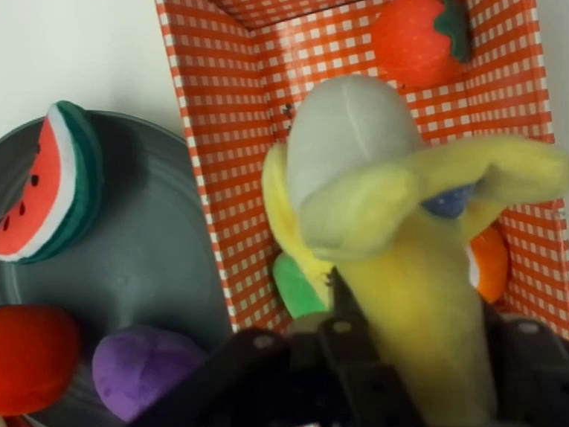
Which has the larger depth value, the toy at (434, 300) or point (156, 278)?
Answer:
point (156, 278)
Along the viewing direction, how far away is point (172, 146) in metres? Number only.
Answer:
0.373
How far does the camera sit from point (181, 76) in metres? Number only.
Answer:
0.289
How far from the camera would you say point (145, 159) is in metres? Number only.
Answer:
0.394
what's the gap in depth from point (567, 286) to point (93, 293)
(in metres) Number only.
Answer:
0.160
